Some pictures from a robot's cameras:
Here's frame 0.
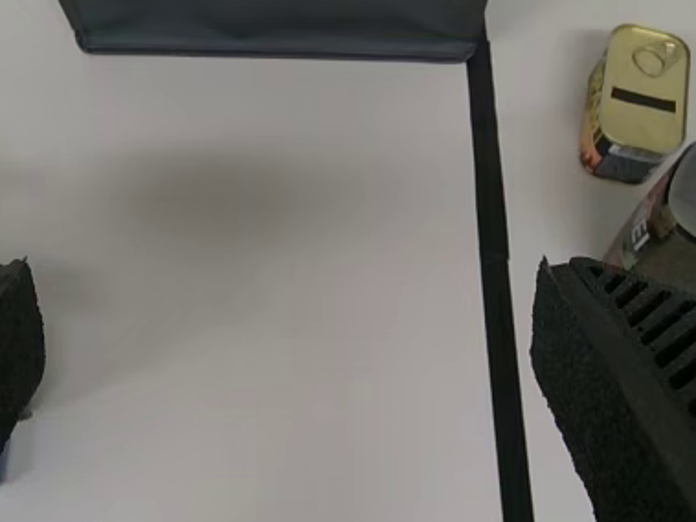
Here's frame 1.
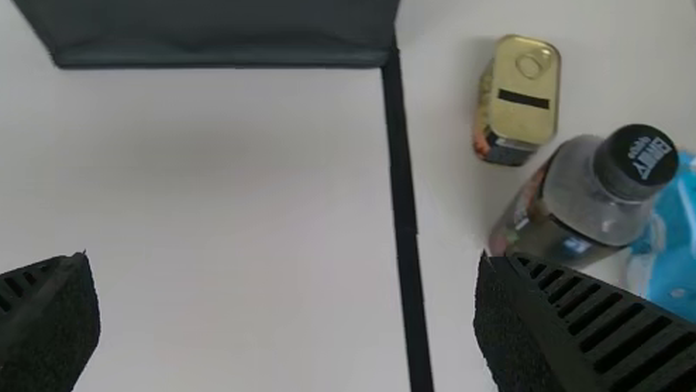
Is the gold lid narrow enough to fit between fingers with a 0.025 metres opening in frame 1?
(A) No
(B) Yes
A
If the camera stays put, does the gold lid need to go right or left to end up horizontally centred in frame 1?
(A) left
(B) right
A
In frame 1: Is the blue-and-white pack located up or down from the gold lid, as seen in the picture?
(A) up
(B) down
B
